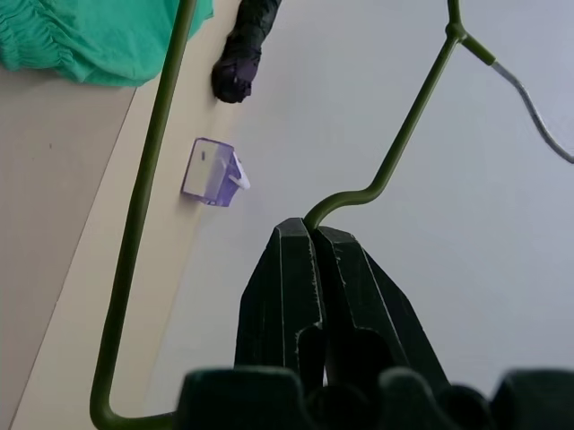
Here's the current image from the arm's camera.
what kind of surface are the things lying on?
they're on a plain, pale, smooth-looking surface with whitish and beige areas.
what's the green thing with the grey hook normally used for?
it's a hanger, so it's normally used for hanging up clothes.
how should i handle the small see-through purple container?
pick it up gently by its sides without squeezing hard, since it looks like plastic that could crack.
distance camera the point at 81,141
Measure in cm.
~27.2cm.
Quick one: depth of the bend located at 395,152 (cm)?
~10.8cm.
